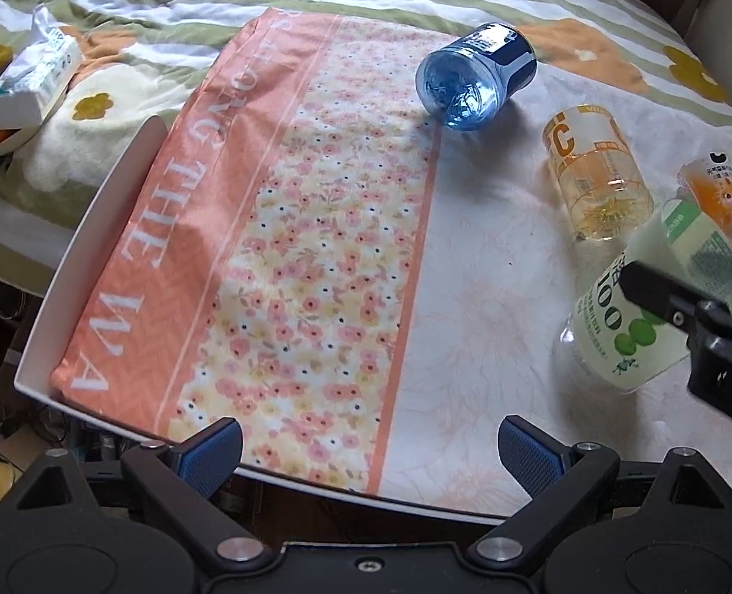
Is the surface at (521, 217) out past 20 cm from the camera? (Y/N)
Y
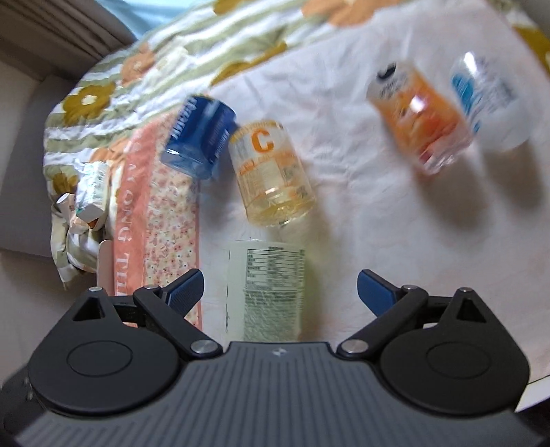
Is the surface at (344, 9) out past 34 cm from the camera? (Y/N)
Y
